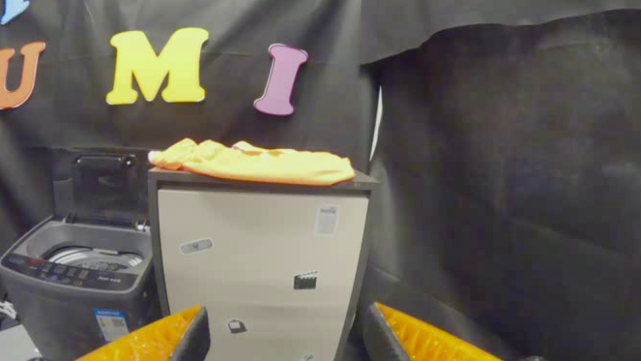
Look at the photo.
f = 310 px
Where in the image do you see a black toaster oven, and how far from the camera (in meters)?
I don't see a black toaster oven.
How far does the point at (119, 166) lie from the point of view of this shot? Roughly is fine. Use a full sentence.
The camera is separated from the point at (119, 166) by 0.68 metres.
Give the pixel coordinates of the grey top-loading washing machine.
(79, 286)
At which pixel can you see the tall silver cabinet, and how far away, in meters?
(260, 291), 0.52 metres
